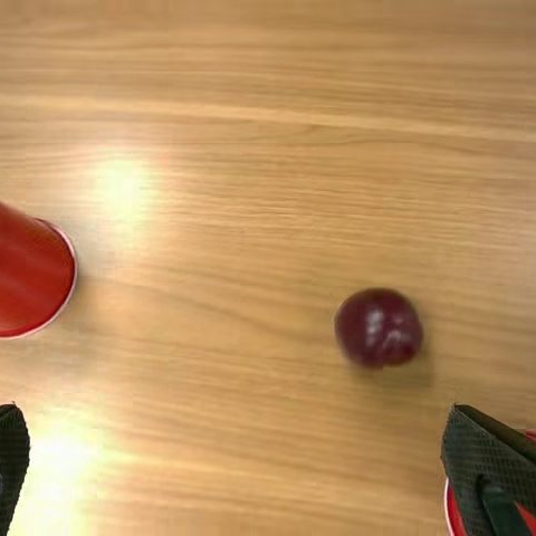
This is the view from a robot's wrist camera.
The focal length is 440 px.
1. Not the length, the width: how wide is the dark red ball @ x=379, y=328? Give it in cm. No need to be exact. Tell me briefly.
The physical width of the dark red ball @ x=379, y=328 comes out to 5 cm.
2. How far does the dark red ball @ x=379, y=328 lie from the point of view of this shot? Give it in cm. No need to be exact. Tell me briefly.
The range from the camera to the dark red ball @ x=379, y=328 is 26 cm.
